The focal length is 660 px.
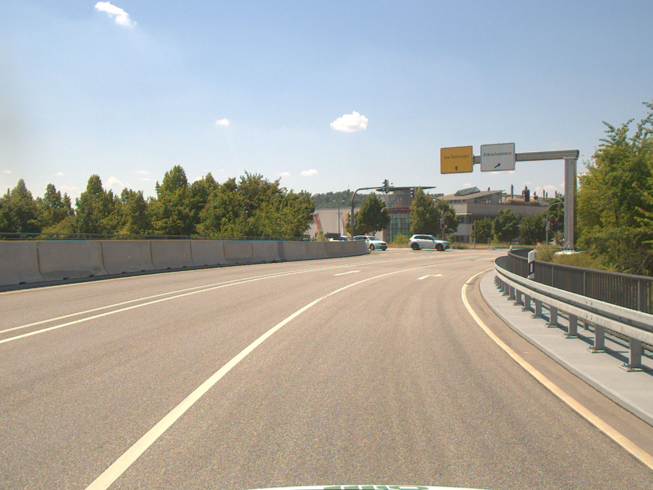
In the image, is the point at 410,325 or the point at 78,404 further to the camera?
the point at 410,325

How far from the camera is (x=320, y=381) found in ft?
24.3

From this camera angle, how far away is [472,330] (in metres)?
11.9

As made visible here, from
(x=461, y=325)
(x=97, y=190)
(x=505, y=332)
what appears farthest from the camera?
(x=97, y=190)

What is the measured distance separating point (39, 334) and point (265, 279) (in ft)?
44.9

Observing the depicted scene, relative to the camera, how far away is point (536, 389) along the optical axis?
7.25 m

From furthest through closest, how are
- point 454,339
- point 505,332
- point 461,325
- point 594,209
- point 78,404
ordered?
point 594,209, point 461,325, point 505,332, point 454,339, point 78,404

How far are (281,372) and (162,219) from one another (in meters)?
62.5

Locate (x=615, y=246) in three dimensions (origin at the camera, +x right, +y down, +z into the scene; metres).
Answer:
(17.53, 0.10, 39.61)

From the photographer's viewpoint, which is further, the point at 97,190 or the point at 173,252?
the point at 97,190

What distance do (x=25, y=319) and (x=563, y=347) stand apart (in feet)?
30.4

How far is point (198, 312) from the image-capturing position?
45.2 ft

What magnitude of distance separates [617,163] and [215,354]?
110 feet

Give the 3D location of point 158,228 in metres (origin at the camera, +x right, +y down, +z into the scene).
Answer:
(-16.83, -1.56, 66.40)

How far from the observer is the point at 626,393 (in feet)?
21.8

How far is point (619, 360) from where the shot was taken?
27.4ft

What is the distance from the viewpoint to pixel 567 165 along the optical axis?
156 feet

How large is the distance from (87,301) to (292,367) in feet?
28.8

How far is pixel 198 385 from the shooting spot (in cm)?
708

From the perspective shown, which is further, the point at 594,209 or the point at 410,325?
the point at 594,209

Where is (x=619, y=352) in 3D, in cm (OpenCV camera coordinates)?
(399, 139, 888)

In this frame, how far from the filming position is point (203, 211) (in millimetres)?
66661

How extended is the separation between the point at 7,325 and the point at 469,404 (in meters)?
8.25
